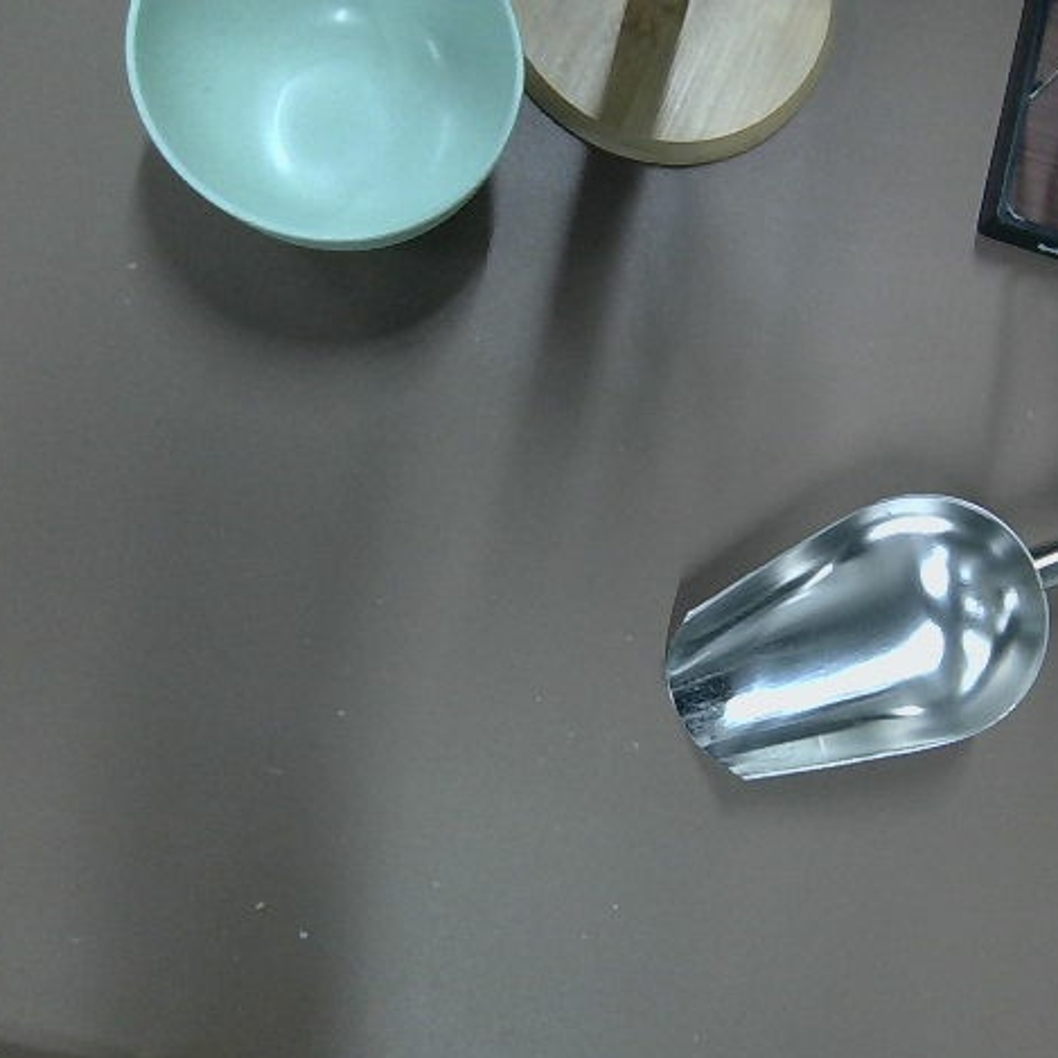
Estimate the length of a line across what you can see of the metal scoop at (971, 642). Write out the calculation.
True span ≈ 9.2 cm
Edge pixels: (935, 498), (992, 725)
Span in pixels = √((992 − 935)² + (725 − 498)²) = 234 px
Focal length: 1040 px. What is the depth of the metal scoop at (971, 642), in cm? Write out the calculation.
Depth = focal length × true span / span in pixels = 1040 × 9.2 / 234 = 40.9 cm
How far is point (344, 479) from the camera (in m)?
0.405
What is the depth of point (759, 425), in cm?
43.7
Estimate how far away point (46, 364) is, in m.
0.390
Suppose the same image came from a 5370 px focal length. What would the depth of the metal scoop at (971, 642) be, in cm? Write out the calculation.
Depth = focal length × true span / span in pixels = 5370 × 9.2 / 234 = 211.1 cm
